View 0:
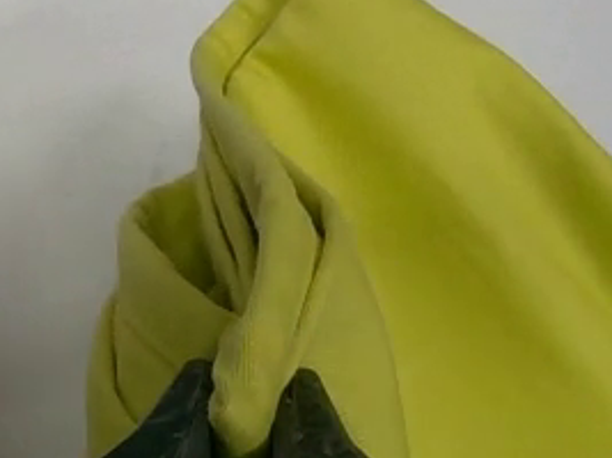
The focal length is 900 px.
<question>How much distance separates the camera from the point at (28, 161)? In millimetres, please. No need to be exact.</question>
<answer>Roughly 346 millimetres.</answer>
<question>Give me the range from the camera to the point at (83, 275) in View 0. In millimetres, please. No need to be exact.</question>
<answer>Around 346 millimetres.</answer>
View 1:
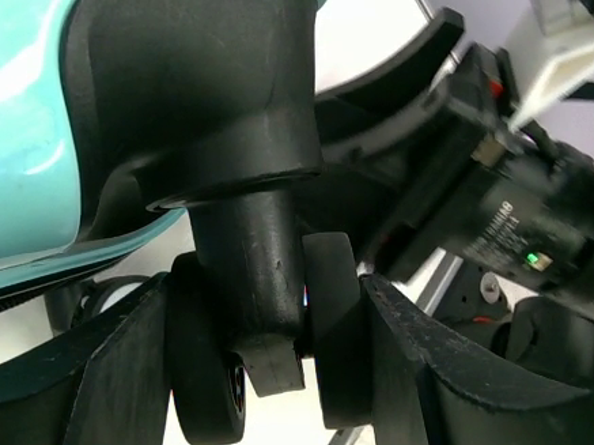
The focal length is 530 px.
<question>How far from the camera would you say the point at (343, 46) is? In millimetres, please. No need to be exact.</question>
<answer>Maybe 449 millimetres.</answer>
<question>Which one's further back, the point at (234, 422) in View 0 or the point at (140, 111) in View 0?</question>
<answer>The point at (140, 111) in View 0.</answer>
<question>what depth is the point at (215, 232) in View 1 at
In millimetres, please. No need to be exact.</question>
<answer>That's 120 millimetres.</answer>
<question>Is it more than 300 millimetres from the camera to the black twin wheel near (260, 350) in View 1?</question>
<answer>no</answer>
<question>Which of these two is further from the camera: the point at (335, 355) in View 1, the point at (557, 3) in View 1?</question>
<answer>The point at (557, 3) in View 1, it's more distant.</answer>
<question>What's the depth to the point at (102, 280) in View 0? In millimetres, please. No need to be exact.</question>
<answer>I'd say 348 millimetres.</answer>
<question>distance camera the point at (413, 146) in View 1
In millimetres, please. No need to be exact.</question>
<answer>Its depth is about 185 millimetres.</answer>
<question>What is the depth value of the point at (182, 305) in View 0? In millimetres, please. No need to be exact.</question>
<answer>Around 146 millimetres.</answer>
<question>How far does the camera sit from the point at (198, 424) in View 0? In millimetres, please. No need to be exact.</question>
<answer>Its depth is about 111 millimetres.</answer>
